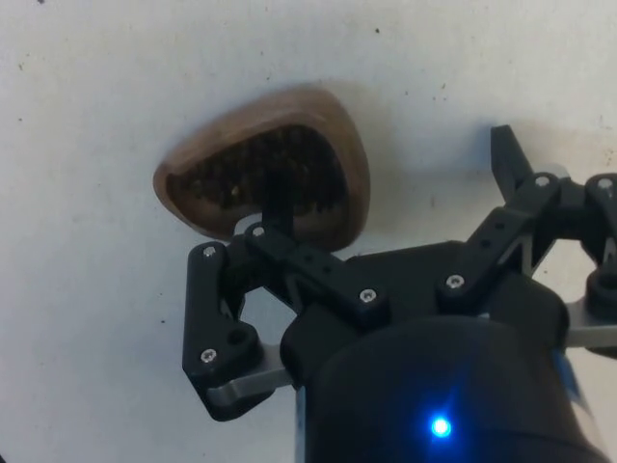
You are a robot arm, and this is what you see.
Tell me how far into the scene point (127, 379) sits, measured from the camera.
About 38.7 cm.

Tell me how far into the scene point (325, 163) sits, measured from the camera.
About 25.5 cm.

Tell me how far into the scene point (70, 219) sits, measured from the camera.
About 30.5 cm.

Tell me how far into the scene point (593, 47) sits, measured from the camera.
About 21.5 cm.

Tell me how far into the scene point (388, 55) sits, measured from the camera.
About 22.7 cm.

Tell me how far into the scene point (264, 320) sits, measured from the camera.
About 33.3 cm.

What's the camera's distance to point (279, 428)?
About 39.9 cm.

